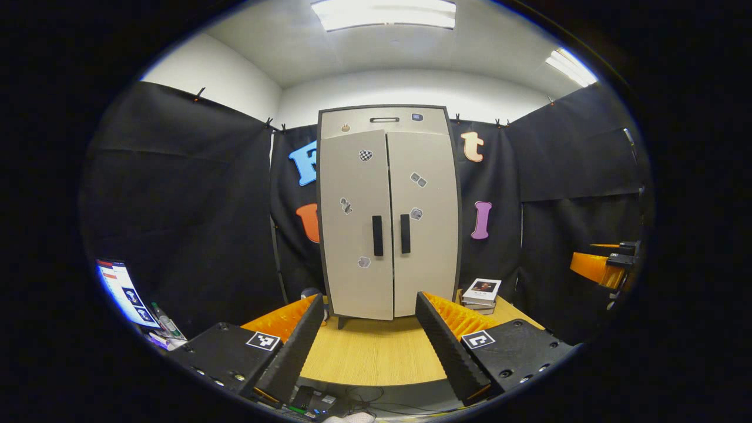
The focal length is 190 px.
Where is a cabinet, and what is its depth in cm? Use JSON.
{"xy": [388, 217], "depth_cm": 54.2}
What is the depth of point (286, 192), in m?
1.18
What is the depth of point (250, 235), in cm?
95.1
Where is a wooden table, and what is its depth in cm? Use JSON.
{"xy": [376, 353], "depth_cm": 50.8}
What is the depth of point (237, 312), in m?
0.72
